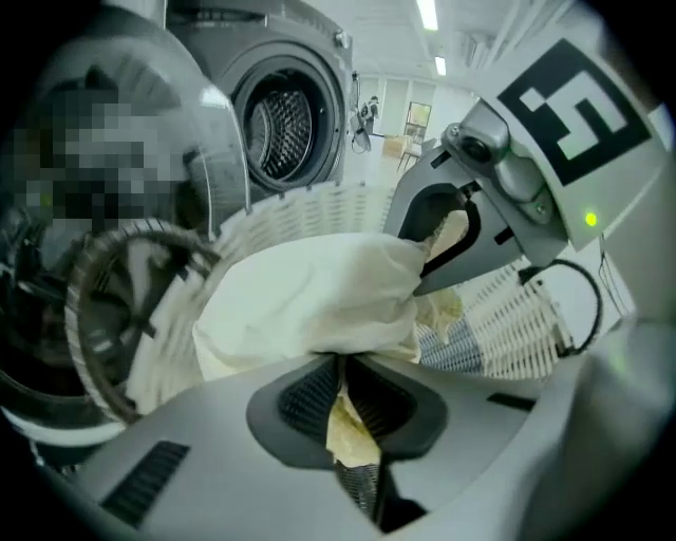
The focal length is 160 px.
**Would you say the cream garment @ (307,296) lies more than 6.5cm from where the camera is?**
yes

**Would you say the spot at pixel (294,321) lies more than 20cm from where the camera is?**
no

**Would you say the laundry basket @ (316,206) lies more than 9cm from where the camera is?**
yes

**Would you say the spot at pixel (471,242) lies more than 20cm from where the camera is?**
no

**Would you say the spot at pixel (279,265) lies more than 15cm from where the camera is?**
no

**Would you say the spot at pixel (421,259) lies more than 30cm from where the camera is?**
no

**Which has the lower depth value, the spot at pixel (449,186) or the spot at pixel (279,241)?**
the spot at pixel (449,186)

